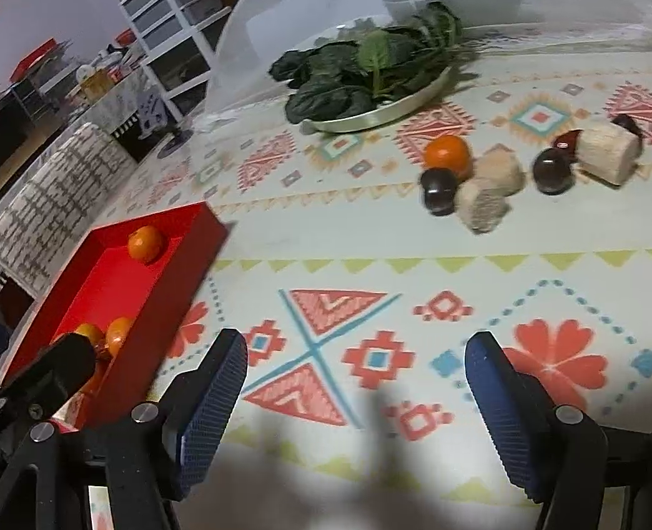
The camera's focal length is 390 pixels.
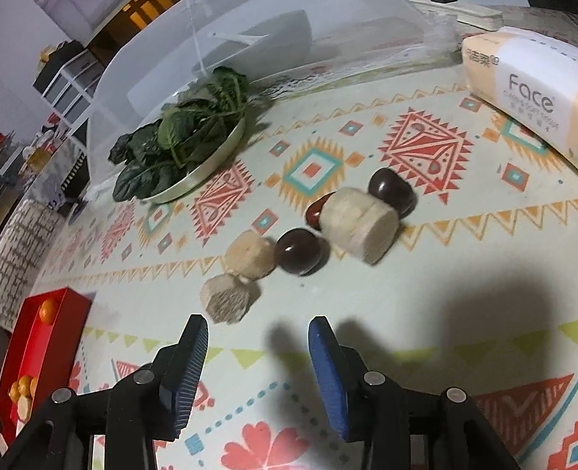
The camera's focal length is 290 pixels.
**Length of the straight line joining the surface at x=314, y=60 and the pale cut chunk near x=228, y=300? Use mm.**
~285 mm

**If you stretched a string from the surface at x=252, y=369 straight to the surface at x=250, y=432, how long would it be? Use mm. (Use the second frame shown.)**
~36 mm

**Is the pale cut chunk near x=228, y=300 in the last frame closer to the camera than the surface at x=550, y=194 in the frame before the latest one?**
Yes

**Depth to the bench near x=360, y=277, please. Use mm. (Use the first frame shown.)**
~230 mm

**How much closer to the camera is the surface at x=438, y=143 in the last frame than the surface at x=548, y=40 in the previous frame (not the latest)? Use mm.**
121 mm

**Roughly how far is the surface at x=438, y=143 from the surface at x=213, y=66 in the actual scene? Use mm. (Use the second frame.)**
~257 mm

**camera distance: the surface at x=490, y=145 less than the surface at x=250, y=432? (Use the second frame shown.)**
No

